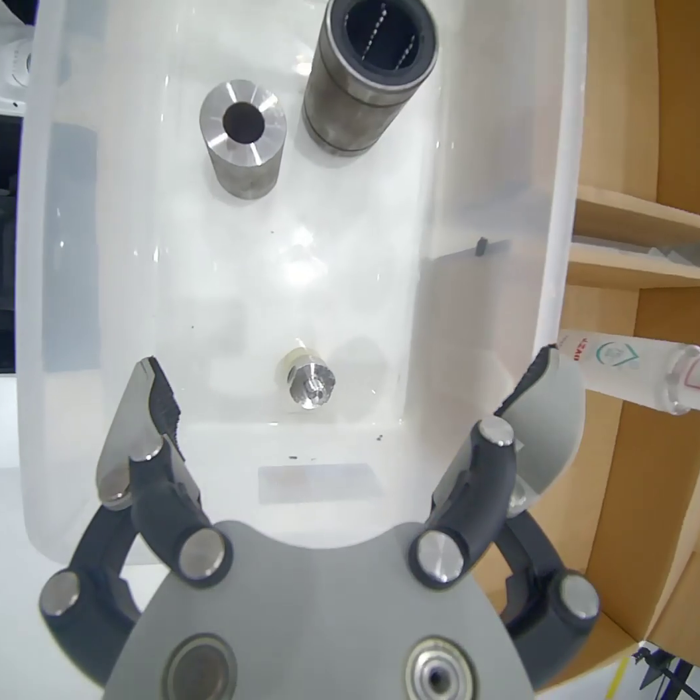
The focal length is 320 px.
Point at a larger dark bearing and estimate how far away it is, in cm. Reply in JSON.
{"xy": [368, 71], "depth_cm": 12.6}
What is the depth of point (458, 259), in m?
0.184
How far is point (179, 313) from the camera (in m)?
0.190
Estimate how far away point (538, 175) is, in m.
0.131
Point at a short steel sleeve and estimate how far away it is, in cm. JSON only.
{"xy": [246, 134], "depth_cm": 14.6}
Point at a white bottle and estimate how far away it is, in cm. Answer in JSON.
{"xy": [645, 376], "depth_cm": 16.6}
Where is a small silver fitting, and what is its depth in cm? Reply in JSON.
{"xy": [309, 386], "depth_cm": 17.3}
